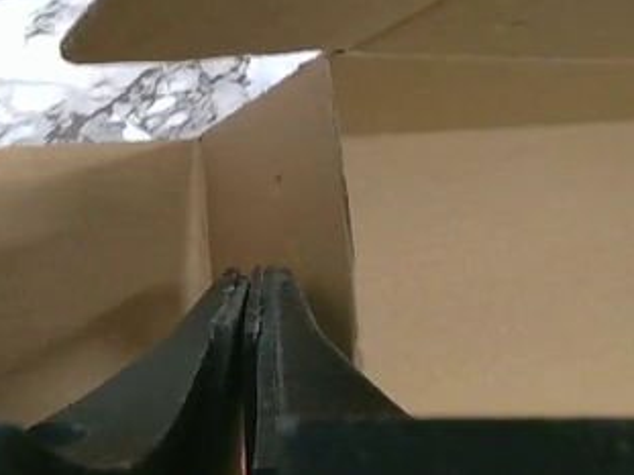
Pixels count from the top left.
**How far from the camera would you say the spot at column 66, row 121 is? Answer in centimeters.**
Maybe 19.4 cm.

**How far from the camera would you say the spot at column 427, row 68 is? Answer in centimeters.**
Maybe 15.6 cm.

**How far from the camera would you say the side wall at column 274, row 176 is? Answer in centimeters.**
Maybe 15.9 cm.

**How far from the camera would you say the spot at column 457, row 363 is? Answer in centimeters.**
Maybe 23.6 cm.

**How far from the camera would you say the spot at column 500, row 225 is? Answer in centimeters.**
Maybe 24.3 cm.

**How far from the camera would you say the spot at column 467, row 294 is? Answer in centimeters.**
Maybe 23.7 cm.

